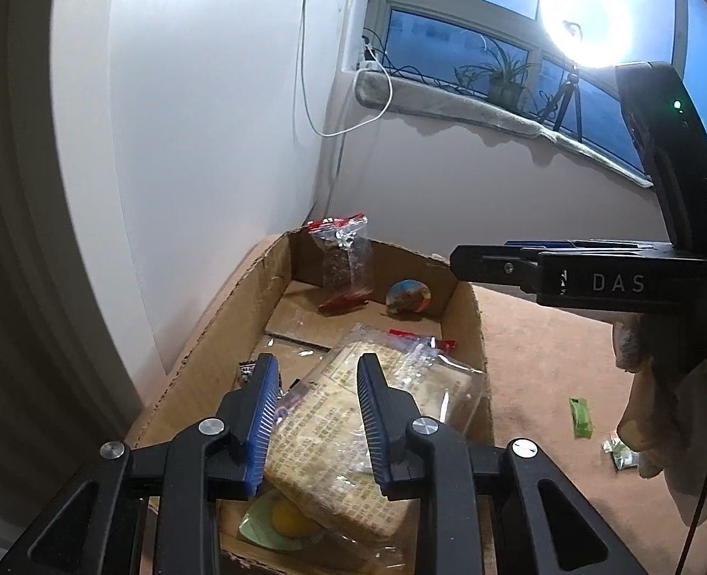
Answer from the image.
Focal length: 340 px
[request] How far does the point at column 550, row 122 lie from the point of view of this shot in m?
[reply] 0.712 m
[request] what is distance of the point at column 254, row 146 to the camera
[m]
[reply] 0.313 m
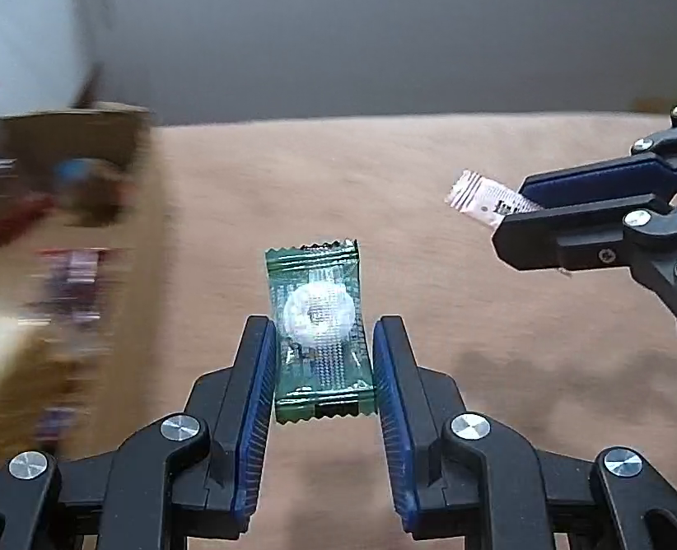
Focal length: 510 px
[request] How far does the point at column 155, row 316 lie from the point of view of this shot in m?
[reply] 0.225 m
[request] what is distance of the point at column 93, row 383 to the camera
[m]
[reply] 0.138 m
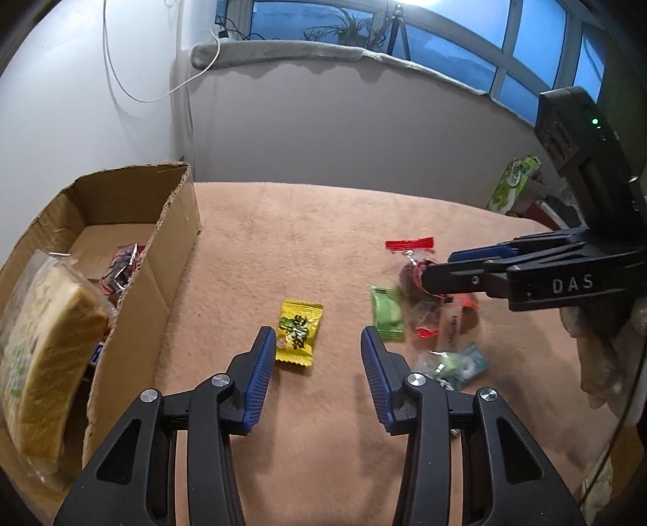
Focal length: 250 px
[request] How far does the point at column 364, row 127 lie from the point of view of this shot in m?
[reply] 0.595 m
[request] what is distance of the point at column 373, row 340 to the camera
[m]
[reply] 0.097 m
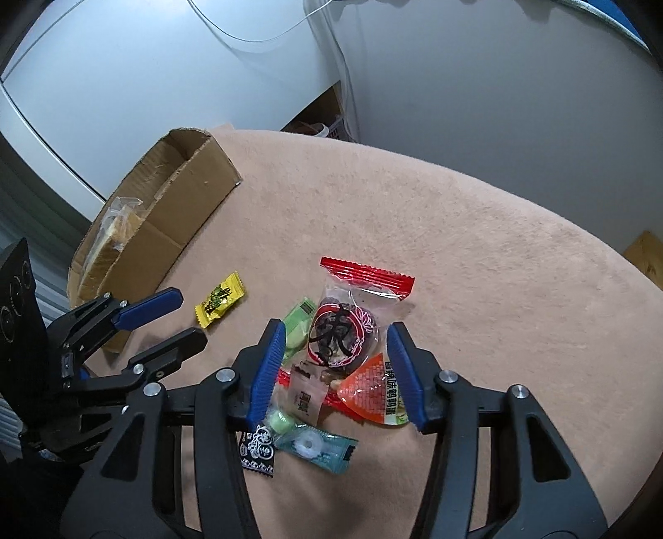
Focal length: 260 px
[request] How far does the point at column 362, row 479 lie from the point of view of this shot in m?
[reply] 0.107 m
[request] what is distance of the point at column 427, row 134 to the camera
[m]
[reply] 0.601 m
